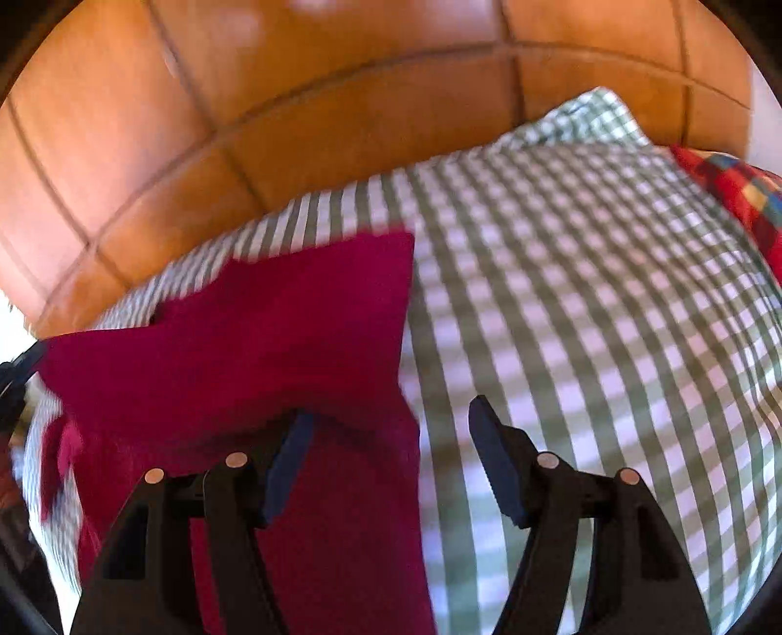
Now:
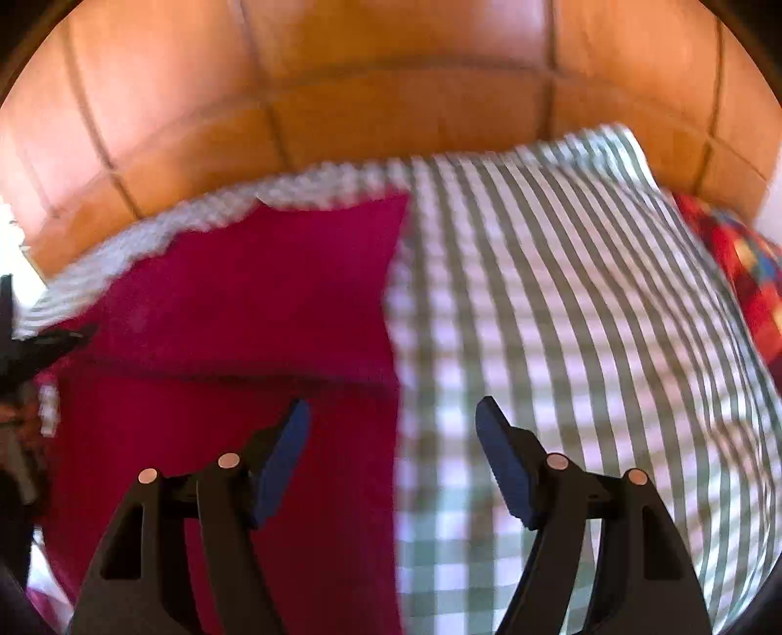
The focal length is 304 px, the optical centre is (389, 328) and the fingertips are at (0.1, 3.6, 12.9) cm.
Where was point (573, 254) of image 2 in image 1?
[581, 241]
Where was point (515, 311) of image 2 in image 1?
[530, 326]
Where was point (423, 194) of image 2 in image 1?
[407, 215]
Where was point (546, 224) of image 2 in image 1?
[545, 215]
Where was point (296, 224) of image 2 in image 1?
[284, 272]
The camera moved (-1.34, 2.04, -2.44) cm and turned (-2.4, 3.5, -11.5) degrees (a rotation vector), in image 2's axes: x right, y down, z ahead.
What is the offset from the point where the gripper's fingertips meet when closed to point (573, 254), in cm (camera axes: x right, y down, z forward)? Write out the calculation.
Match in image 1: (581, 241)
Lens distortion: too large to triangulate
Depth ≈ 24.5 cm
Right of the camera ≈ 17.6 cm
Down from the camera ≈ -7.1 cm
From the fingertips = (right, down, depth) - fingertips = (17.6, -7.1, 24.5) - (0.1, 3.6, 12.9) = (17.5, -10.7, 11.6) cm
If I closed now, would that point be between the fingertips? no
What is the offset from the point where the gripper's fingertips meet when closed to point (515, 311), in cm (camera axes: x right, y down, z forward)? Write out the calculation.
Match in image 1: (530, 326)
Lens distortion: too large to triangulate
Depth ≈ 21.3 cm
Right of the camera ≈ 9.4 cm
Down from the camera ≈ -1.2 cm
From the fingertips = (right, down, depth) - fingertips = (9.4, -1.2, 21.3) - (0.1, 3.6, 12.9) = (9.3, -4.8, 8.4) cm
If I closed now, would that point be between the fingertips? no
